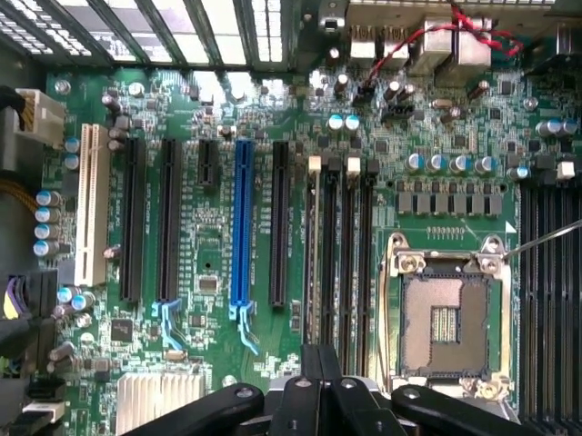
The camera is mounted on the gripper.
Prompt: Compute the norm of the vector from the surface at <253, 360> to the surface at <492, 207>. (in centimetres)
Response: 16.0 cm

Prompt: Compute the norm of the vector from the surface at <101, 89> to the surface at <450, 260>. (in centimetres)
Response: 22.3 cm

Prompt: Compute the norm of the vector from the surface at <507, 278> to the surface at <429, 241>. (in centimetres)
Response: 5.0 cm

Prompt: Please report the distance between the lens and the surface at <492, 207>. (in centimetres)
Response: 20.1 cm

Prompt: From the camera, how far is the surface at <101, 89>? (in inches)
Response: 8.0 in

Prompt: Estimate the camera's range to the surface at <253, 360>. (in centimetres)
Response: 20.1 cm

